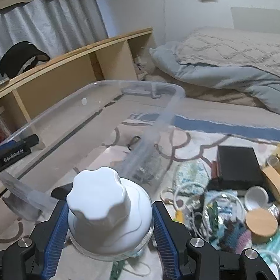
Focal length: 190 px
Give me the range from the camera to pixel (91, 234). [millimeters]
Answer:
95 mm.
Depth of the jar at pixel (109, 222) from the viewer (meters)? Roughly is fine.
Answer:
0.08 m.
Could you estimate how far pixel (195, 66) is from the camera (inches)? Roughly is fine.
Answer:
31 in.
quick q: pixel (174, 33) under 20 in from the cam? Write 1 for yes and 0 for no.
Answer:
0
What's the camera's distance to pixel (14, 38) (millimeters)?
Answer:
726 mm.
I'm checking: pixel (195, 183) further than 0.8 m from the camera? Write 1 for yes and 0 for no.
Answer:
0
